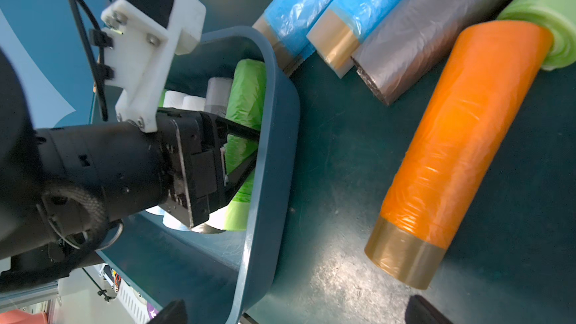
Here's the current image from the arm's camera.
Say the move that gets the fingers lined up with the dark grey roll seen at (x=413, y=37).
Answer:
Right 0.076 meters and up 0.105 meters.
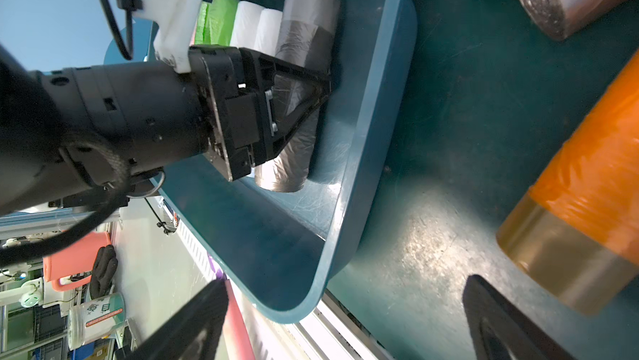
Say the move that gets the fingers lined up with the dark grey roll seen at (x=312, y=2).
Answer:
Left 0.023 meters and up 0.107 meters.
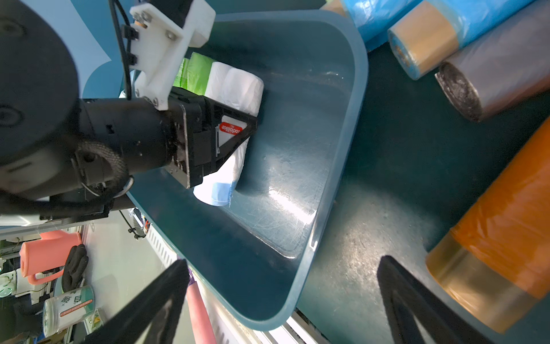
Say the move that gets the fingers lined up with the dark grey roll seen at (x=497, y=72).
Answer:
Right 0.126 meters and up 0.082 meters.
